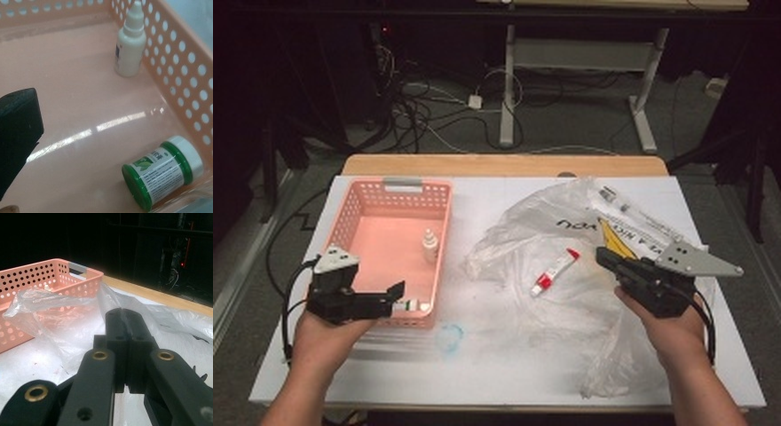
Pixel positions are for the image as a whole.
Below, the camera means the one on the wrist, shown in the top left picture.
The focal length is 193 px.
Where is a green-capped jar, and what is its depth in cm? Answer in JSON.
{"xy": [161, 170], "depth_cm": 14.2}
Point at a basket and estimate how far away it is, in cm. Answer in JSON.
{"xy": [201, 83], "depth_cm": 16.3}
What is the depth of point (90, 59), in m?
0.24
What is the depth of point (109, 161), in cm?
17.8
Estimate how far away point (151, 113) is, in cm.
20.9
